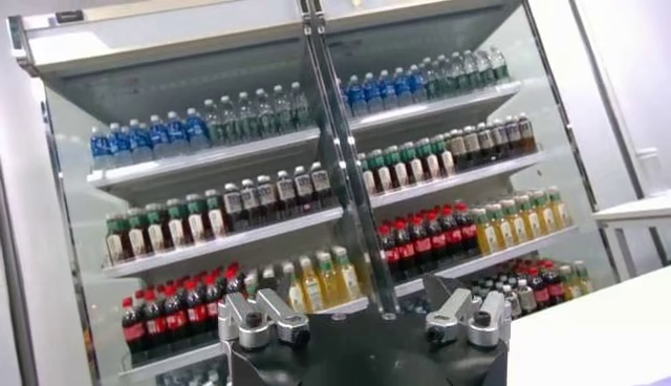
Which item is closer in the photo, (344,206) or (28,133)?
(344,206)

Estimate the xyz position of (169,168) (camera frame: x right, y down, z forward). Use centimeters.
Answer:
(-63.2, -11.4, 130.8)

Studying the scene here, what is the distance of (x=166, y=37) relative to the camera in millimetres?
1211

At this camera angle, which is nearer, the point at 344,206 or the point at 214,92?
the point at 344,206

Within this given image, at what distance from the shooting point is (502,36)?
5.290 feet

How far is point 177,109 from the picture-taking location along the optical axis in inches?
61.75

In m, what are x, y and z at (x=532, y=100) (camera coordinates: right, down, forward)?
(0.886, -0.443, 1.550)

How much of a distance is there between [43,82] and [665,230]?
3.362 metres

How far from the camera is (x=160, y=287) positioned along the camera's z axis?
1.325 metres

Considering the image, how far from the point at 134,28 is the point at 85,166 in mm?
529

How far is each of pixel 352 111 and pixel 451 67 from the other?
1.670 feet

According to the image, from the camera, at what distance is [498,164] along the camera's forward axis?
59.05 inches

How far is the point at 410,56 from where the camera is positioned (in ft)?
5.526

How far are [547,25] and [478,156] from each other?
4.703ft

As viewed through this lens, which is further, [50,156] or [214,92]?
[214,92]

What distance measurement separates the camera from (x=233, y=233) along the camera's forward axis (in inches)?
51.43

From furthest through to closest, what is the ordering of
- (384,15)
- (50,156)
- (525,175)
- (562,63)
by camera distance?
1. (562,63)
2. (525,175)
3. (384,15)
4. (50,156)

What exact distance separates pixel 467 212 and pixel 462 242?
12.8cm

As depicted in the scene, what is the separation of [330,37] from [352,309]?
1.104 m

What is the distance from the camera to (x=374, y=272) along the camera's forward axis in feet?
4.134

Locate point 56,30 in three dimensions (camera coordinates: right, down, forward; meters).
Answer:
(-0.936, -0.560, 1.147)

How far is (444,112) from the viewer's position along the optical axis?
158.9 cm

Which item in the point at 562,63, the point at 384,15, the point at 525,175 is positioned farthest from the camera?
the point at 562,63
